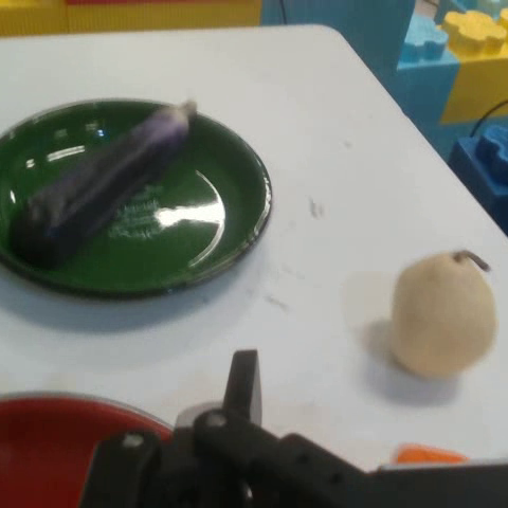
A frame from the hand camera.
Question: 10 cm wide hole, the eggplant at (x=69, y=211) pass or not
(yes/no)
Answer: Yes.

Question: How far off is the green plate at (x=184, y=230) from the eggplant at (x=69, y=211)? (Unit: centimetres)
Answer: 9.1 cm.

